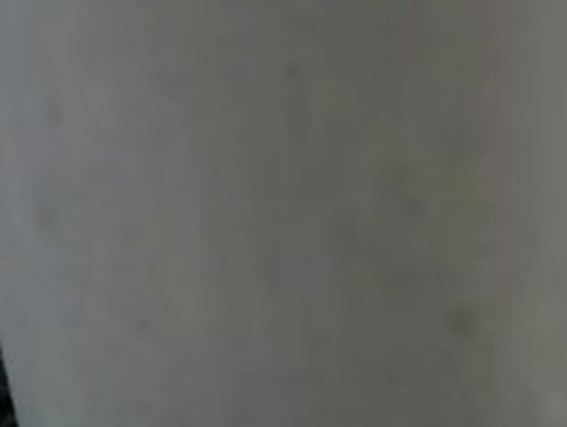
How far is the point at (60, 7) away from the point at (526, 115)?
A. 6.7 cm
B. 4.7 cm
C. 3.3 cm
C

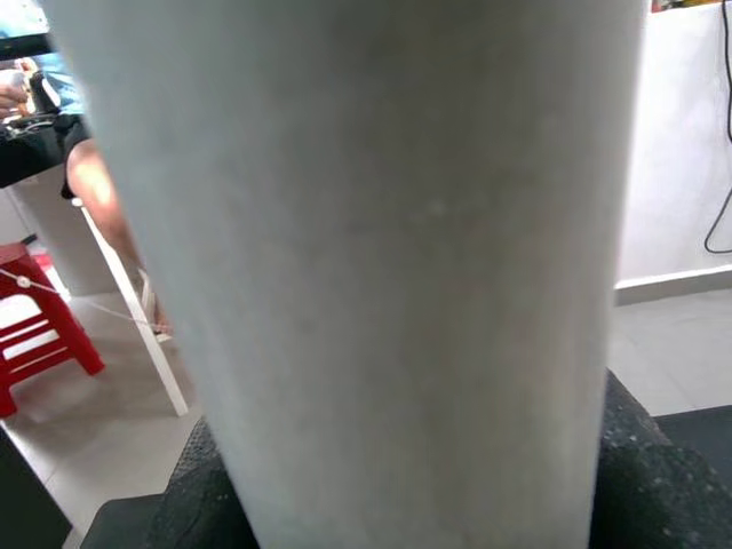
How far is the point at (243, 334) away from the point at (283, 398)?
1.1 cm

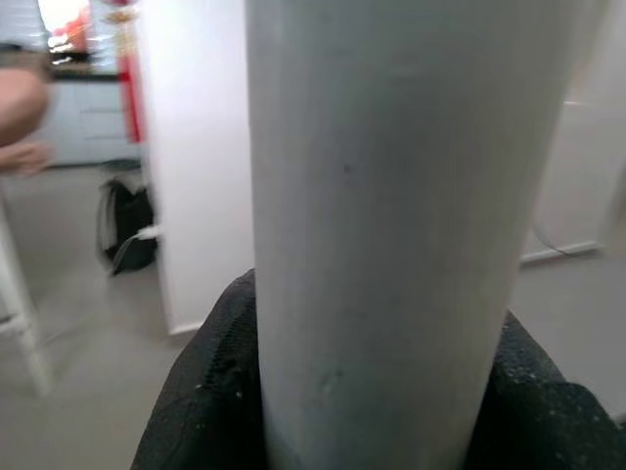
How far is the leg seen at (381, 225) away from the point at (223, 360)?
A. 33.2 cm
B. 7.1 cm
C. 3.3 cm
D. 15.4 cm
C

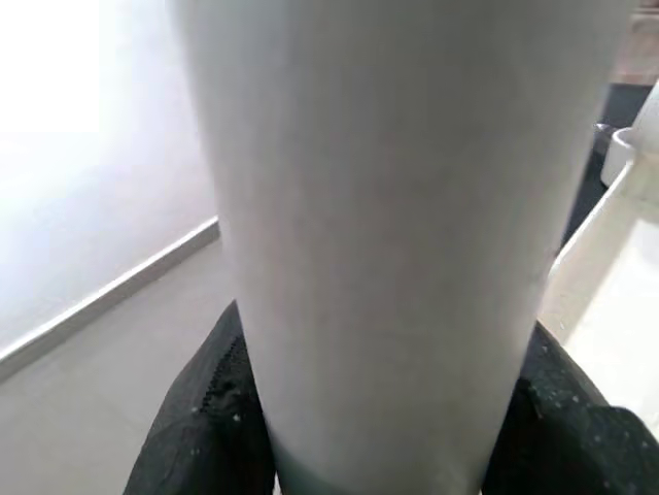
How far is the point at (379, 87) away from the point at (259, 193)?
2.1 cm

